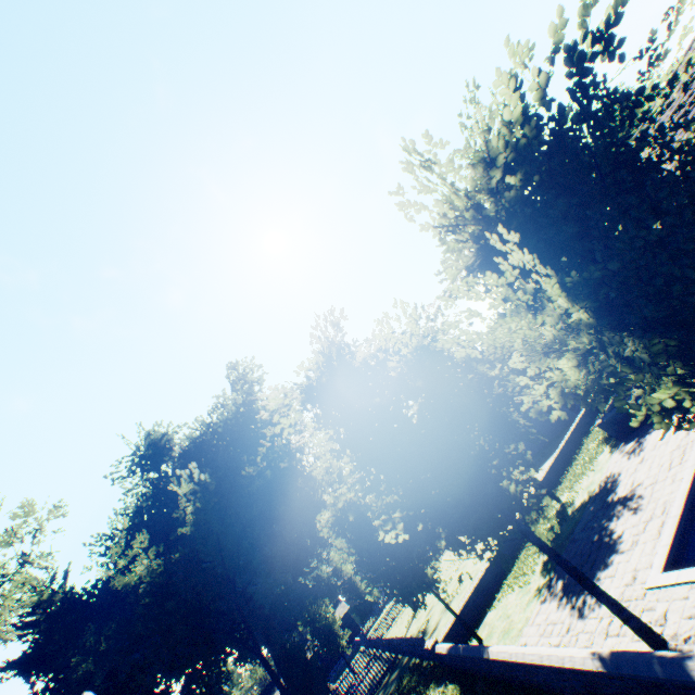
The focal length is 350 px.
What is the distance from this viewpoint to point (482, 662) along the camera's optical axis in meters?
9.98

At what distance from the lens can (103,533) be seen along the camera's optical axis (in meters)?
41.5

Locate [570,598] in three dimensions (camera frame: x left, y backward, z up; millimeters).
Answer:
(-6061, -9438, -6827)

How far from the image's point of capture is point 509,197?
2.93 metres

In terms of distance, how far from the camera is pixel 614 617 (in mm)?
7406

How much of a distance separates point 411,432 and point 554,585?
845 centimetres

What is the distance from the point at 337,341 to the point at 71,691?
35.8 metres

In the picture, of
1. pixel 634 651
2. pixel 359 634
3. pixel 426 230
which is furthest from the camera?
pixel 359 634

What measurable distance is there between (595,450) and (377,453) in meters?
14.6

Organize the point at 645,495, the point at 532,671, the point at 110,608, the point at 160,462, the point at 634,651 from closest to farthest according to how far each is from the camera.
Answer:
the point at 634,651 → the point at 532,671 → the point at 645,495 → the point at 110,608 → the point at 160,462

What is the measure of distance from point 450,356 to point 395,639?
21781 mm

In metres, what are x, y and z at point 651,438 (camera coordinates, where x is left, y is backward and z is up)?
(-10.59, -12.12, -3.16)

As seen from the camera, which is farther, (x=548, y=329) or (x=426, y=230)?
(x=426, y=230)

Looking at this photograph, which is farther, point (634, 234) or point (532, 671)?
point (532, 671)

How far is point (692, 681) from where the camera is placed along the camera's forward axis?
160 inches

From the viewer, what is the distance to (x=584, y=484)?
1478cm

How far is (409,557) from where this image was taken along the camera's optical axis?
13891 mm

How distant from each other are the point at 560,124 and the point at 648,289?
4.41 ft

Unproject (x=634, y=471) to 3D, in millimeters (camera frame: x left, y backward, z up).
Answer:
(-9428, -11406, -4081)

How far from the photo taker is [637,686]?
196 inches

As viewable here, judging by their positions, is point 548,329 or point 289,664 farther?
point 289,664

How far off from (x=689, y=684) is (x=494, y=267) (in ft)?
18.0

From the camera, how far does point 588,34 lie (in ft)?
8.77
